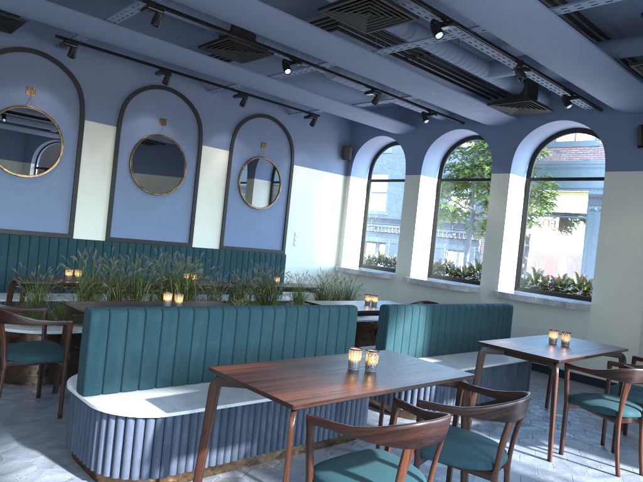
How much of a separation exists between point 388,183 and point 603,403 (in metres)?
6.60

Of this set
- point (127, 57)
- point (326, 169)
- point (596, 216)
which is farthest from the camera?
point (326, 169)

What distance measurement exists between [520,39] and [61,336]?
4.62m

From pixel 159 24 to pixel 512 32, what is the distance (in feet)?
10.3

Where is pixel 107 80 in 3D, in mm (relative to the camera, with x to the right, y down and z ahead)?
(-2807, -2106, 7310)

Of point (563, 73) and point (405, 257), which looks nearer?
point (563, 73)

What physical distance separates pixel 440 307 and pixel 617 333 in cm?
282

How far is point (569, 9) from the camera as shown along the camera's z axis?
4399 mm

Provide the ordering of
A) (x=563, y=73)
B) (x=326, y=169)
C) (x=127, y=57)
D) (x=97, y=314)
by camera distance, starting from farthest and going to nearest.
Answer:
(x=326, y=169), (x=127, y=57), (x=563, y=73), (x=97, y=314)

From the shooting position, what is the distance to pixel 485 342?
15.2 feet

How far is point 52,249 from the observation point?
6924mm

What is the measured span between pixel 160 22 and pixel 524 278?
6.02 meters

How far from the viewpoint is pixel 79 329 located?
4846 mm

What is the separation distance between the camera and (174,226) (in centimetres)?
811

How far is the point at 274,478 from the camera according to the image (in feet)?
11.1

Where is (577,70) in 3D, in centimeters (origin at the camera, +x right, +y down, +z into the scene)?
(252, -168, 547)

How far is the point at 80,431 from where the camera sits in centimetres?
321

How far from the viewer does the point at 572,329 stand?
717 cm

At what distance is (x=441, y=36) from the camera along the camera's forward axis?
4739 mm

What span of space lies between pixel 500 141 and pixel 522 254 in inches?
66.9

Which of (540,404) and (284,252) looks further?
(284,252)

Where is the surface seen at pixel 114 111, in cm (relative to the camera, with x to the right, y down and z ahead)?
(-275, -172, 740)

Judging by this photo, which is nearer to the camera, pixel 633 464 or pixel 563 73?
pixel 633 464
